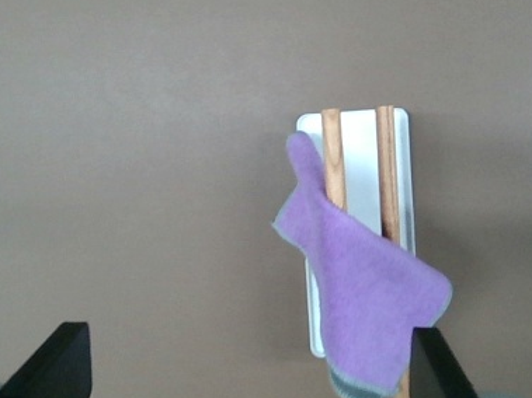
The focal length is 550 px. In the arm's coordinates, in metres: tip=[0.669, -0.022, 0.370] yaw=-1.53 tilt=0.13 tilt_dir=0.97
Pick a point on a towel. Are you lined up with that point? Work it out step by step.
Towel: at (381, 293)
Where the gripper would land: (310, 227)
Gap right in the picture ≈ 0.054 m
Gap up in the picture ≈ -0.049 m
Picture right, in the arm's axes = (cos(yaw), sin(yaw)) = (cos(-1.53), sin(-1.53)) = (0.041, -0.999)
Picture up, in the arm's axes = (-sin(yaw), cos(yaw)) = (0.999, 0.041)
Move = gap right · picture right + gap up · picture up = 0.054 · (0.041, -0.999) + (-0.049) · (0.999, 0.041) = (-0.047, -0.056) m
Target = tip + move = (0.669, -0.022) + (-0.047, -0.056) = (0.622, -0.078) m
Length of the move = √((-0.047)² + (-0.056)²) = 0.073 m
Lined up (within 0.02 m)? 0.073 ≥ 0.02, so no
